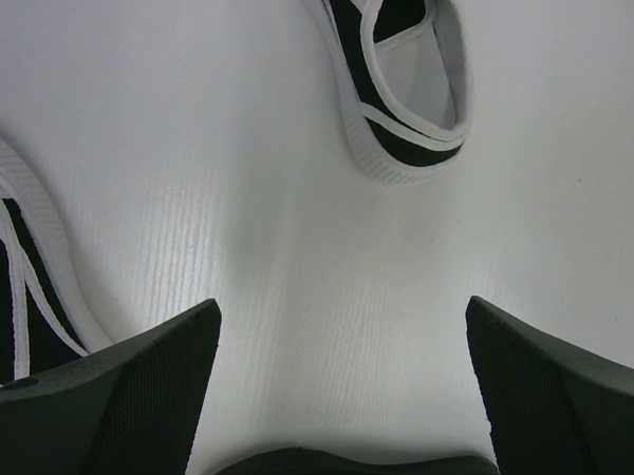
Question: After turning the picture upside down, would the white sole near 19,182 end up nearer the bottom edge than the sneaker near 397,50?
Answer: No

Question: If the image is given a quarter turn counterclockwise, would the sneaker near 397,50 end up below or above the white sole near 19,182?
Answer: Above

Question: Splitting the photo into two halves along a vertical line through the gripper, is the white sole near 19,182 found in the right or left part?
Answer: Left

